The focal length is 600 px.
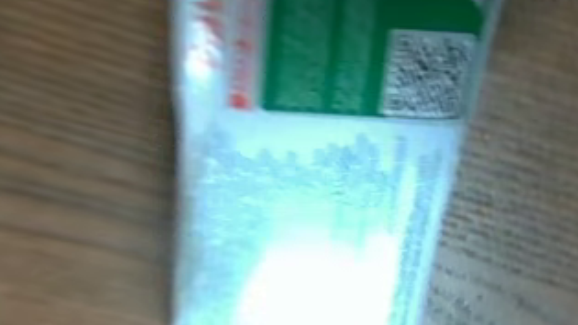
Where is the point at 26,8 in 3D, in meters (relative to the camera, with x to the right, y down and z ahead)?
(-0.053, -0.031, 0.115)

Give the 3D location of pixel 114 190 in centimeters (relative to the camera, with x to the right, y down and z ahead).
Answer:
(-4.0, 0.6, 13.6)

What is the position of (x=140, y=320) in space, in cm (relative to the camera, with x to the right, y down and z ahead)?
(-3.8, 4.0, 15.5)

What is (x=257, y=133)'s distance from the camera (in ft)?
0.311

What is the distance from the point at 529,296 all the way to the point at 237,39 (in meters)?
0.109

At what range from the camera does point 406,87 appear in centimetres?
9.3

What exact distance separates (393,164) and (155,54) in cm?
5.5

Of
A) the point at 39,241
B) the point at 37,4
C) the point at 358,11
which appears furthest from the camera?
the point at 39,241

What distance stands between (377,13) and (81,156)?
0.077 m

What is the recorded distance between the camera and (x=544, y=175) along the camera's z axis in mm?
138

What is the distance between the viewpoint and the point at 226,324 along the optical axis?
0.113m

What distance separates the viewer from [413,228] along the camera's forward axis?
105 millimetres

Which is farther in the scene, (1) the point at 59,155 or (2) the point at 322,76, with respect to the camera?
(1) the point at 59,155

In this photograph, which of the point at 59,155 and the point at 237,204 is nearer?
the point at 237,204

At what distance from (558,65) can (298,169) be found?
0.065 metres

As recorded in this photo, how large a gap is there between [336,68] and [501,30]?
0.163 ft

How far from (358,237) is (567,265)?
2.90 inches

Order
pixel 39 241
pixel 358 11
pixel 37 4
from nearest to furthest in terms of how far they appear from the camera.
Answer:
pixel 358 11 → pixel 37 4 → pixel 39 241

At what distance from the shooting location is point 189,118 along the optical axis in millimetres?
94

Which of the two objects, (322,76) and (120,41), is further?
(120,41)

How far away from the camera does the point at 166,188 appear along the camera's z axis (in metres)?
0.136

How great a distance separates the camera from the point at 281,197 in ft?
0.329

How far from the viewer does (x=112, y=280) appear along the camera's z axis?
0.487 ft
